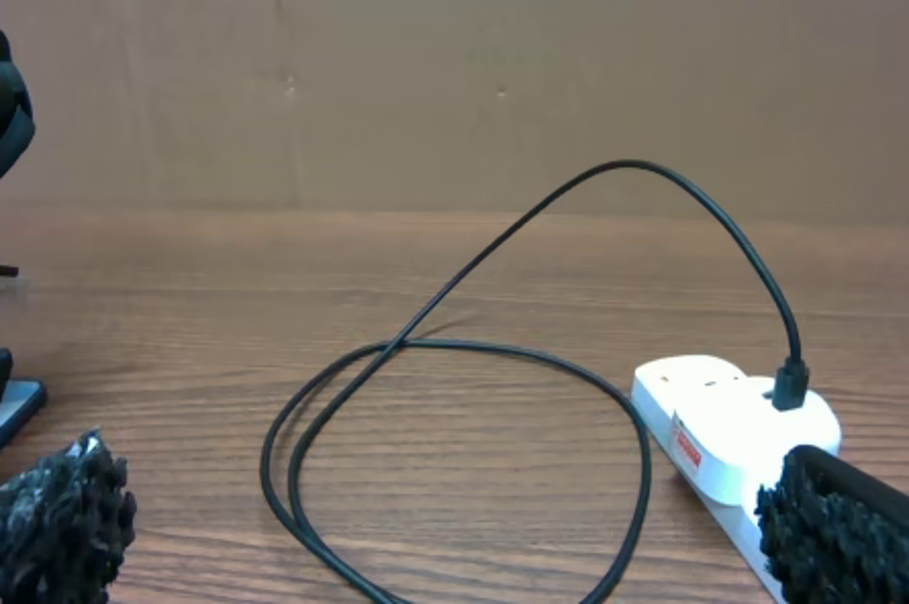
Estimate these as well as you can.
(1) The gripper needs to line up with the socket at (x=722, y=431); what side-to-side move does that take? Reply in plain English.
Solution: The lateral shift required before the jaws line up with the socket at (x=722, y=431) is 11.5 cm right.
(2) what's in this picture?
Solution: a black cable loops across a wooden surface and plugs into a white adapter on a white power strip, with dark, rough gripper tips at the bottom corners.
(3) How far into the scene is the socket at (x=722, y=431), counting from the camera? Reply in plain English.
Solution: From the look of it, the socket at (x=722, y=431) is 29.1 cm from the camera.
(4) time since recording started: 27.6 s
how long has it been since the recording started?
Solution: 27.6 seconds
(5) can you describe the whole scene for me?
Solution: a wood-grain tabletop sits in front of a plain beige-brown wall, with a looped black cable in the middle running to a white power strip on the right. two dark, rough-textured gripper tips poke in from the bottom corners. part of some black object shows at the left edge.
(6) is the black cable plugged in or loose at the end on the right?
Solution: it's plugged into the white adapter.
